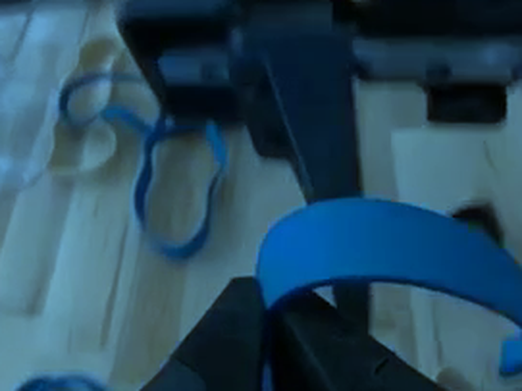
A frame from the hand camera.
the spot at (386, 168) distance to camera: 16.2 inches
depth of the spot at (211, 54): 6.7 inches
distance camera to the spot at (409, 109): 17.2 inches
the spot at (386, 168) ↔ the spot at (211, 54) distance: 10.2 inches
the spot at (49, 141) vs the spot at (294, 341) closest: the spot at (294, 341)
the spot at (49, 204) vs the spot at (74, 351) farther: the spot at (49, 204)
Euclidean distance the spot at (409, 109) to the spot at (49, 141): 10.4 inches
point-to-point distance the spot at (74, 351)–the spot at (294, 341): 12.3 inches
